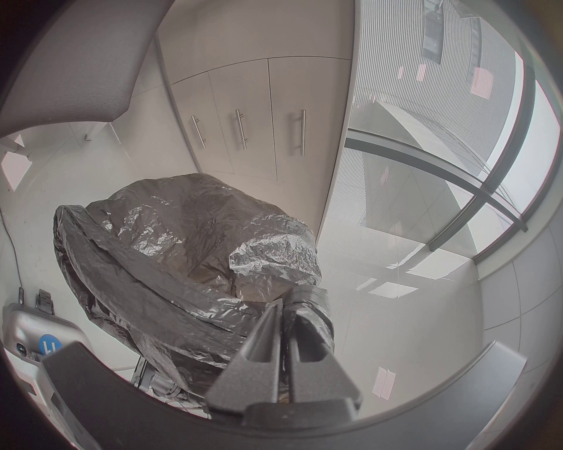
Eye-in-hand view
Question: Tell me how far into the scene point (219,124) sits, measured from the camera.
Answer: approximately 50.0 centimetres

Question: Depth reading at point (352,257)?
Answer: approximately 122.1 centimetres

Question: how far away is point (186,115) from the camera in this shot
Answer: approximately 49.8 centimetres

Question: Is point (210,116) in front of point (393,339), as seen from the camera? (Y/N)
Answer: Y

Question: What depth does the camera see point (258,94) at?
Answer: approximately 37.5 centimetres

Question: What's the depth to point (273,168)?
Answer: approximately 59.1 centimetres

Question: Estimate the distance that separates point (210,116) and point (219,124).
Answer: approximately 4.8 centimetres

